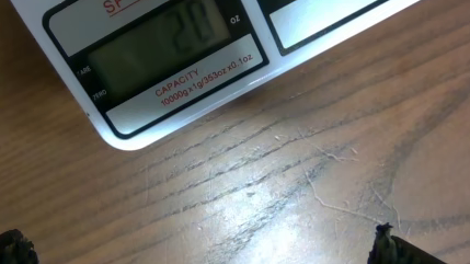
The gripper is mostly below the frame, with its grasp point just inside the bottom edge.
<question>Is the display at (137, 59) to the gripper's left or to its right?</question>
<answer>Left</answer>
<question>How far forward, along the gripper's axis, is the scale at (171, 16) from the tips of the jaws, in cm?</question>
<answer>Approx. 6.6 cm</answer>
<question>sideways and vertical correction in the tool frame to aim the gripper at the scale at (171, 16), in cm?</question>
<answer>1.1 cm left / 5.2 cm up</answer>
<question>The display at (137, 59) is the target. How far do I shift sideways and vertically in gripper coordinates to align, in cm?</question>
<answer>2.5 cm left / 3.7 cm up</answer>
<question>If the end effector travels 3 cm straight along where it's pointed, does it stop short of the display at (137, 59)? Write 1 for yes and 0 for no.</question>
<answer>1</answer>
